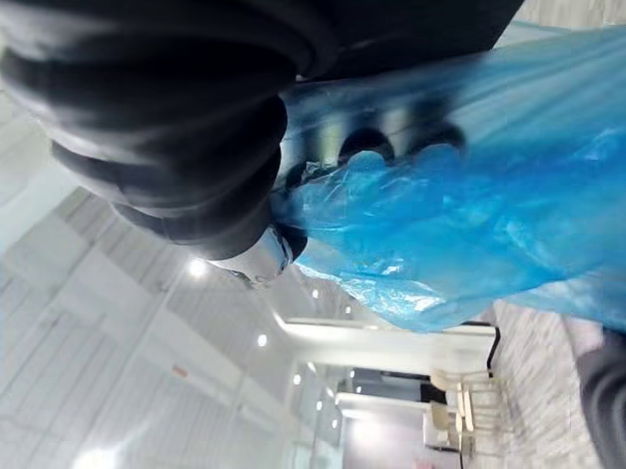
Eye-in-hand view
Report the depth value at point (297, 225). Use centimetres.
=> It's roughly 9.1 cm from the lens.
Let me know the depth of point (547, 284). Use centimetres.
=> Maybe 10.0 cm.
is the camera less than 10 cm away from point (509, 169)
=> yes
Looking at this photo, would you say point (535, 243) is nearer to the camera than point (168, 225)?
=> no
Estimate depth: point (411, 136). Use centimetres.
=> Roughly 8.6 cm.
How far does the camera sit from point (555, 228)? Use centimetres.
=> It's roughly 8.6 cm from the lens.
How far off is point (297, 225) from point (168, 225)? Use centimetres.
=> Approximately 3.8 cm.
